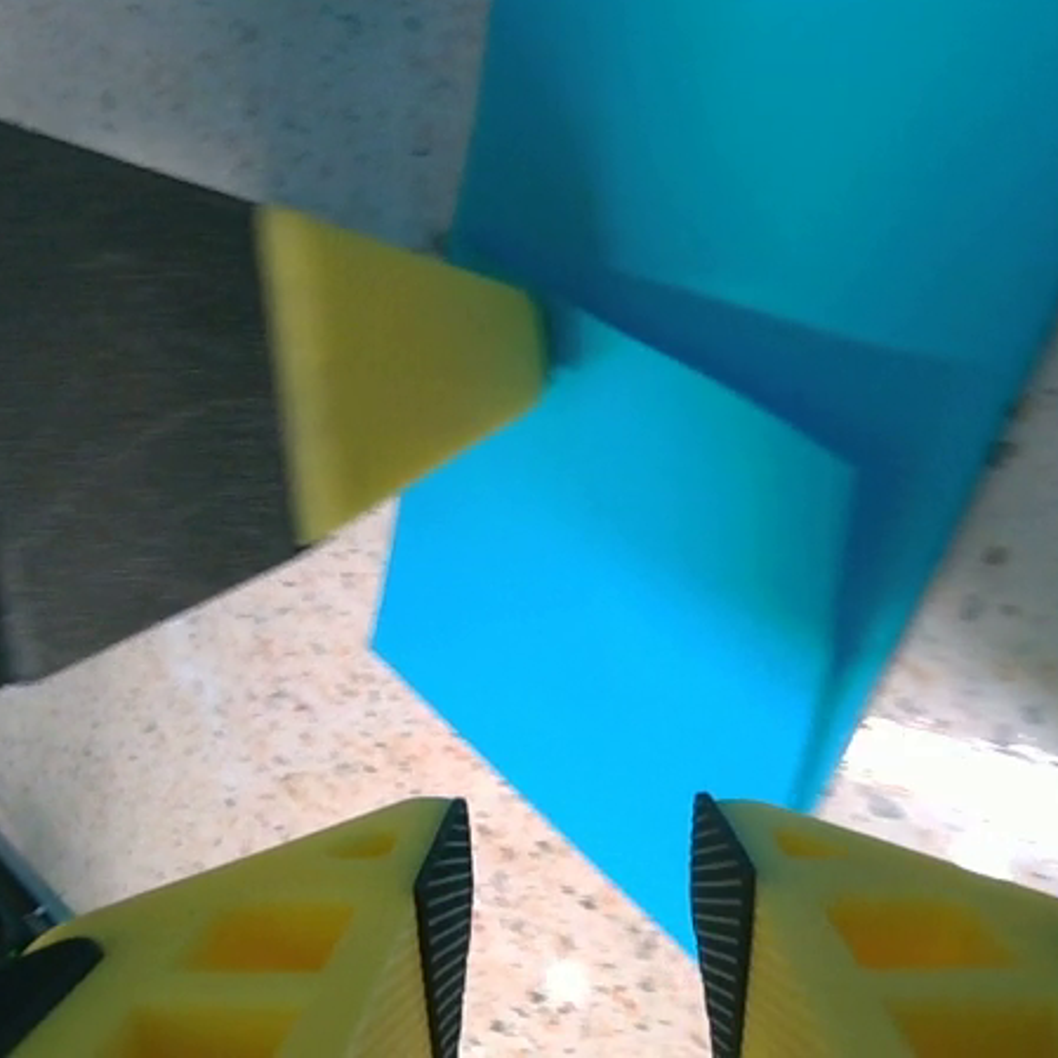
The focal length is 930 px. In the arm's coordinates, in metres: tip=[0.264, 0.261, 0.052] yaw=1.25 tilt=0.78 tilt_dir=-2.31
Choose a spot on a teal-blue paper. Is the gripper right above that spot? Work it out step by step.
Teal-blue paper: at (797, 173)
Going straight down, the gripper lands at: (795, 716)
Offset right in the picture ≈ 0.000 m
Offset up in the picture ≈ 0.070 m
Picture right, in the arm's axes = (cos(yaw), sin(yaw)) = (cos(1.25), sin(1.25)) = (0.315, 0.949)
Picture up, in the arm's axes = (-sin(yaw), cos(yaw)) = (-0.949, 0.315)
Move = offset right * picture right + offset up * picture up = 0.000 * (0.315, 0.949) + 0.070 * (-0.949, 0.315) = (-0.066, 0.022) m
Target = tip + move = (0.264, 0.261) + (-0.066, 0.022) = (0.198, 0.283) m
Distance to move = sqrt((-0.066)^2 + 0.022^2) = 0.070 m
Lined up (within 0.02 m)? 0.070 >= 0.02, so no
